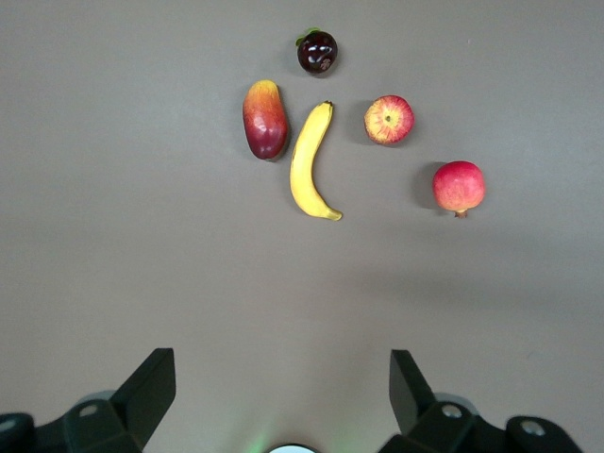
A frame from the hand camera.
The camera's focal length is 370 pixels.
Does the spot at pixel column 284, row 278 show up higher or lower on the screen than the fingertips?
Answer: The spot at pixel column 284, row 278 is higher in the picture.
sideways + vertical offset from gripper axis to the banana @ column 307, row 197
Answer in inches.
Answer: Shift 0.5 in to the right and 3.0 in up.
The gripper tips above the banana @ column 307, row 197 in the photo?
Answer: No.
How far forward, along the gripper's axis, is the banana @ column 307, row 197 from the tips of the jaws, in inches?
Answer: Looks like 17.3 in.
